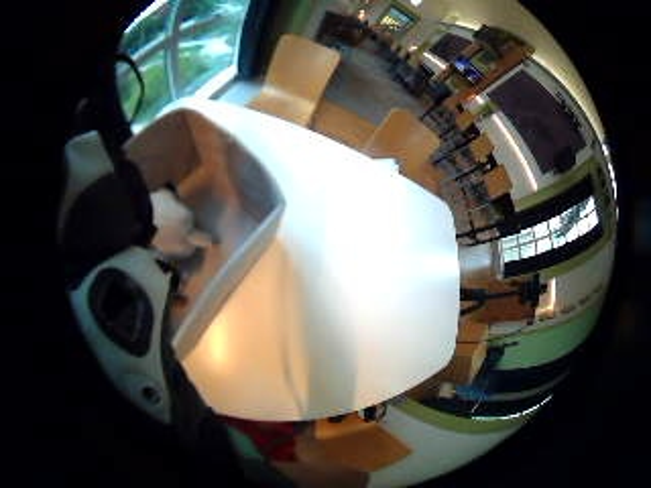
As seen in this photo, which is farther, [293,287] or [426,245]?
[426,245]

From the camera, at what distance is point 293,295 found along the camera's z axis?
279mm

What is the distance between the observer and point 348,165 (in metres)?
0.417

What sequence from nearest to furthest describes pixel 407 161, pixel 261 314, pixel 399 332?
1. pixel 261 314
2. pixel 399 332
3. pixel 407 161

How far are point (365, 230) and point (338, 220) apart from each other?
7.5 centimetres

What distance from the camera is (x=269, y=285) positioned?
266 mm

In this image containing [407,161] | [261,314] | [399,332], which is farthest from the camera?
[407,161]

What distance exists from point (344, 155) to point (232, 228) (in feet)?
1.174

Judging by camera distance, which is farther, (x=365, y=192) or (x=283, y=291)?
(x=365, y=192)

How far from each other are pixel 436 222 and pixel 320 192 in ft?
1.524

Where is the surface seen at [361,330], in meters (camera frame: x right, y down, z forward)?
(0.069, 0.217, 0.307)

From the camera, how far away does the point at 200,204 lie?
243 mm

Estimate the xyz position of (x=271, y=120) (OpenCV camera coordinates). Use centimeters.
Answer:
(-17.1, -33.0, 36.0)

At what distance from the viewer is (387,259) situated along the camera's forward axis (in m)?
0.384

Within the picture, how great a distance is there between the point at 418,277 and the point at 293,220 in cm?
38.4

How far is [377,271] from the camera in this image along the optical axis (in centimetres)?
36.3

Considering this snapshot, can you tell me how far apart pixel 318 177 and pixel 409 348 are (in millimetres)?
534

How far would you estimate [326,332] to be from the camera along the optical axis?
28.1 cm

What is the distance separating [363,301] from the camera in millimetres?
328

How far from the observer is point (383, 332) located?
32.5 centimetres

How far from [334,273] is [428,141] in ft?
2.742

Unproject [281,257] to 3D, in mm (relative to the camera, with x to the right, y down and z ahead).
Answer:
(-95, 44, 289)
